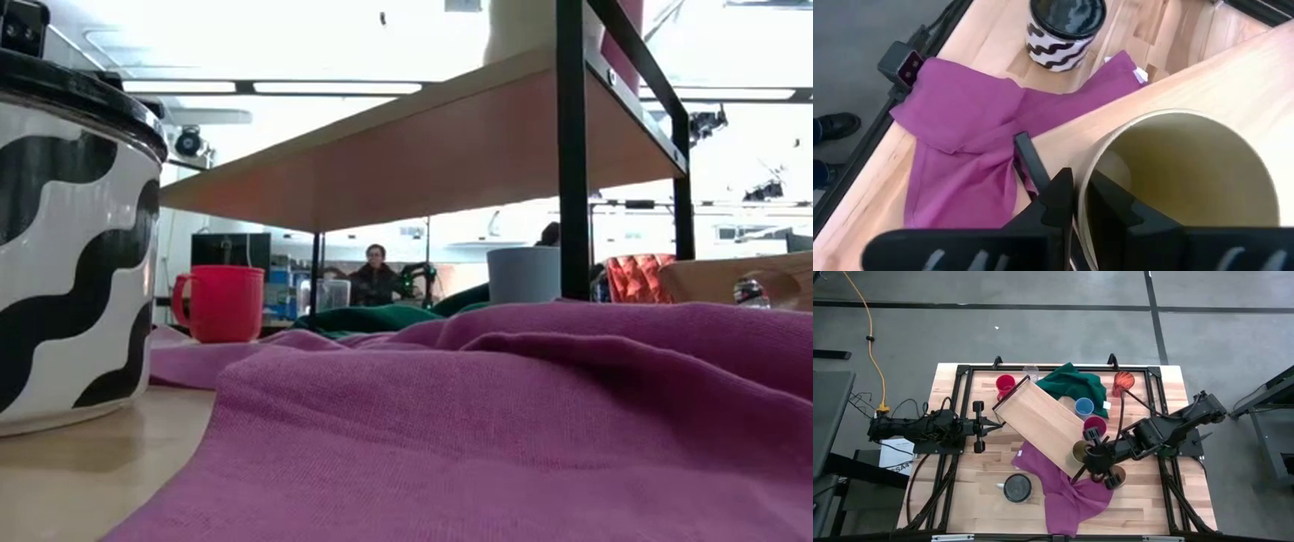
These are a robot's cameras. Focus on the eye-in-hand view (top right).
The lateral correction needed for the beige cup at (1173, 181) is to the right.
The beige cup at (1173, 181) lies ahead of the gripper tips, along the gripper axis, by 0.03 m.
